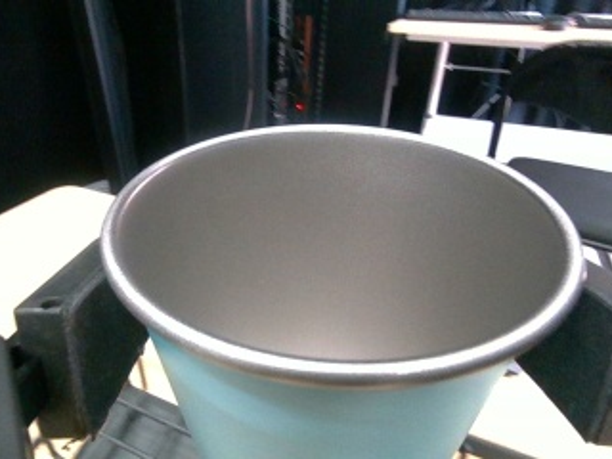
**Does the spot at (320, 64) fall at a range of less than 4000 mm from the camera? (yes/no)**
yes

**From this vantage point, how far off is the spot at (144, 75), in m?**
~1.313 m

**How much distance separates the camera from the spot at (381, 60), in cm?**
~147.6 cm

